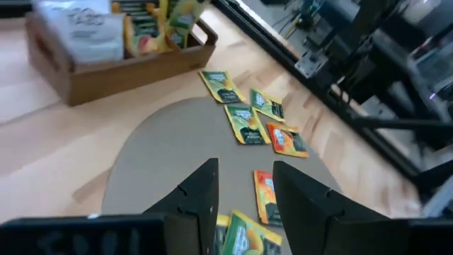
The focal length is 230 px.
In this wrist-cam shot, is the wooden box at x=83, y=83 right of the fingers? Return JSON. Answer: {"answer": false}
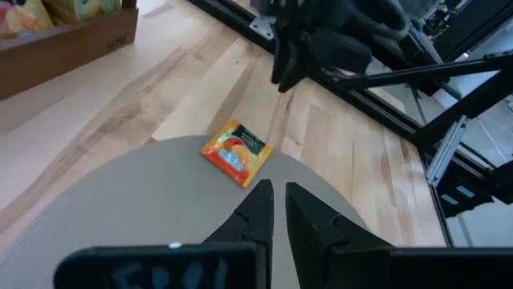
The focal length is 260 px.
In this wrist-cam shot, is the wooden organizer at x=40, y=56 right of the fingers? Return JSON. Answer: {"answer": false}
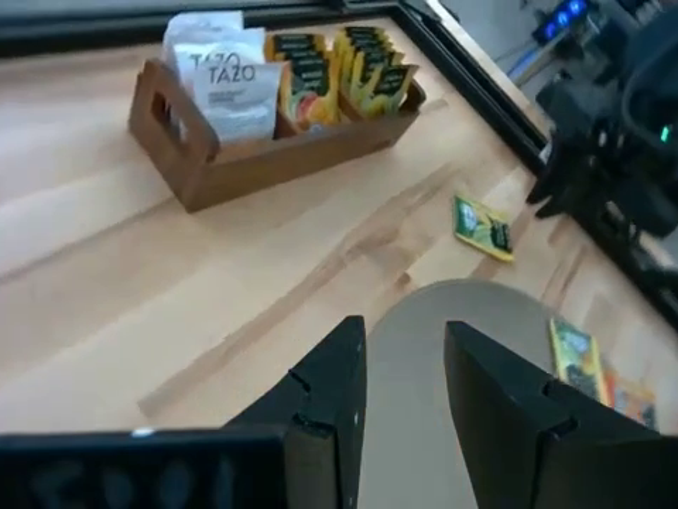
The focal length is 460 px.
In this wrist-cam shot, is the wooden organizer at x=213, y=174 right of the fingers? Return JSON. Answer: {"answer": false}
